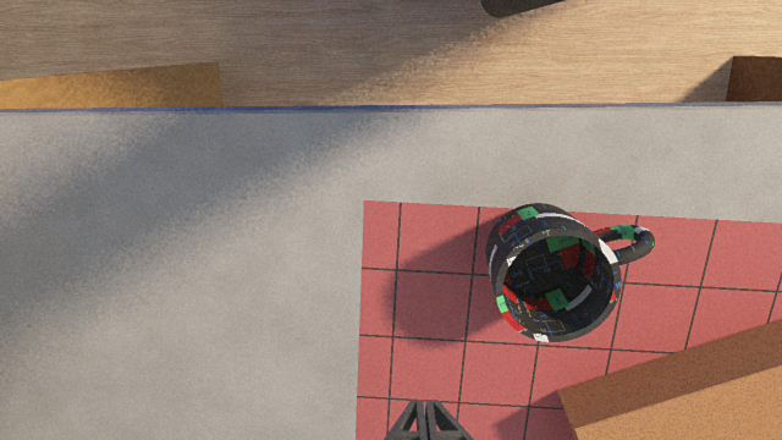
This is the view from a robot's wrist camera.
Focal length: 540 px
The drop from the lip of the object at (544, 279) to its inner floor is 5.9 centimeters.
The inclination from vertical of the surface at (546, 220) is 2°.
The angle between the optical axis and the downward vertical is 18°.
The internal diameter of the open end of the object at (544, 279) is 6.6 centimeters.
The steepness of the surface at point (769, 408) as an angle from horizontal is 0°.
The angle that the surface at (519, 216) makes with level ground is 87°.
